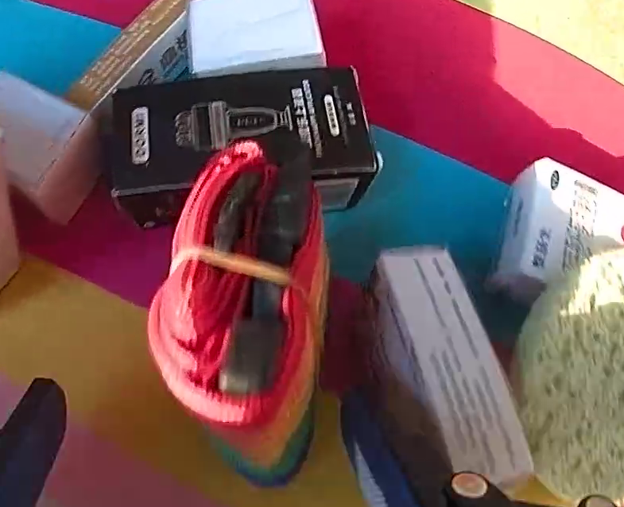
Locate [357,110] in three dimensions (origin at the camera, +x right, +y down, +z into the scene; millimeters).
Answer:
(16, -45, 152)

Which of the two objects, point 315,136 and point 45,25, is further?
point 45,25

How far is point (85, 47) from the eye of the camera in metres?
0.19

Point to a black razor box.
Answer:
(237, 129)

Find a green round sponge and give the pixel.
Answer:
(611, 374)

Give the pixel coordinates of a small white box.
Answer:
(39, 144)

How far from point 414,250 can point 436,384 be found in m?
0.04

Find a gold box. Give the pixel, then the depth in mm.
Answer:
[150,32], 156 mm

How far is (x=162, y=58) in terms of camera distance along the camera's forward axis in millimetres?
163

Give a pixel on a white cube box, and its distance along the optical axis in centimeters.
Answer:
(253, 29), 14.9 centimeters

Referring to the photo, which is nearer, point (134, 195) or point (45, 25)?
point (134, 195)

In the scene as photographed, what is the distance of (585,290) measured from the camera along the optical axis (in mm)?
124

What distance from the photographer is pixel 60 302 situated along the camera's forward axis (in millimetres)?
149

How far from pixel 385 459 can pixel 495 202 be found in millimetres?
130

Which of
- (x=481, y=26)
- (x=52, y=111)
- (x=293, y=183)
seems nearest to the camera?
(x=293, y=183)

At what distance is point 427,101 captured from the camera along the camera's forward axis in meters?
0.19

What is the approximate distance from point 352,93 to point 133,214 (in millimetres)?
82

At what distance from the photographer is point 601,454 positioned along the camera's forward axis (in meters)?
0.12

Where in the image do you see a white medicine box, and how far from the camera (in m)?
(444, 366), 0.119 m

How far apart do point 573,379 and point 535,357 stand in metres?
0.01

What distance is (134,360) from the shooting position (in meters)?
0.14

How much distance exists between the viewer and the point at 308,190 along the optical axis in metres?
0.12

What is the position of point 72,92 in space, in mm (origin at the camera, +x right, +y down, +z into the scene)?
(-81, -57, 148)
